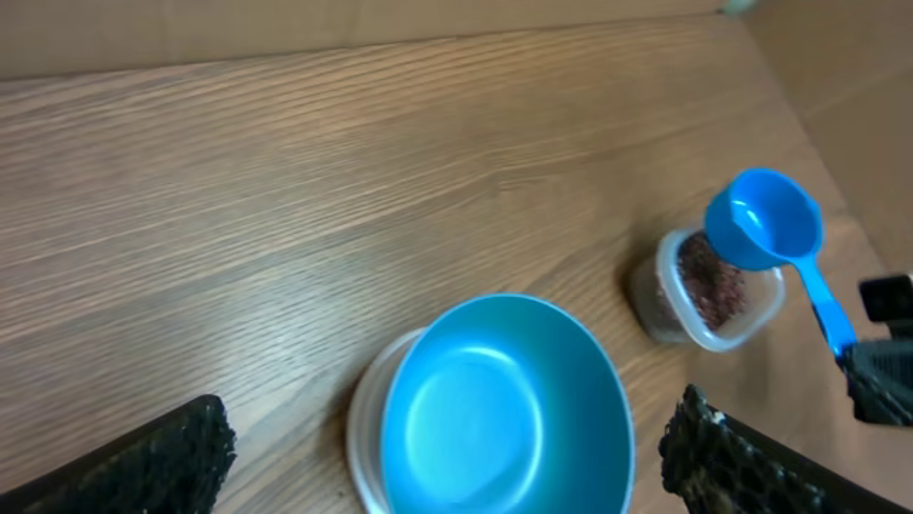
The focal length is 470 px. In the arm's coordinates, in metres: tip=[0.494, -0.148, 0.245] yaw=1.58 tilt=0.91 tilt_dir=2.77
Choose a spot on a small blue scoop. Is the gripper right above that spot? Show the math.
Small blue scoop: pixel (762, 222)
Spot straight below the gripper: (292, 429)
Offset right in the image ≈ 0.384 m
Offset up in the image ≈ 0.183 m
Image right, in the arm's axes = (cos(yaw), sin(yaw)) = (cos(1.58), sin(1.58)) = (-0.009, 1.000)
Image up, in the arm's axes = (-sin(yaw), cos(yaw)) = (-1.000, -0.009)
Move = offset right · image right + offset up · image up = 0.384 · (-0.009, 1.000) + 0.183 · (-1.000, -0.009) = (-0.186, 0.382) m
Goal = tip + move = (0.494, -0.148) + (-0.186, 0.382) = (0.308, 0.234) m
Length of the move = √((-0.186)² + 0.382²) = 0.425 m
Lined up (within 0.02 m)? 0.425 ≥ 0.02, so no
